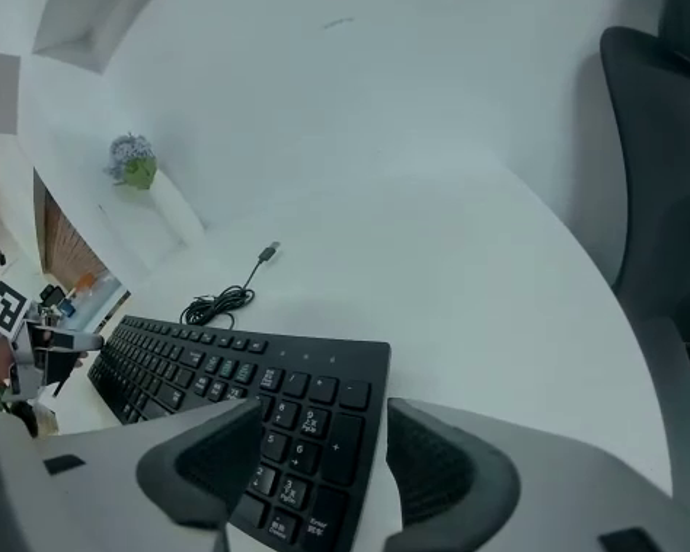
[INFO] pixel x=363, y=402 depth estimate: 99 mm.
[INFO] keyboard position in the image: x=223, y=360
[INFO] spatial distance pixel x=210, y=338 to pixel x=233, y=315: 55 mm.
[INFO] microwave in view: No.
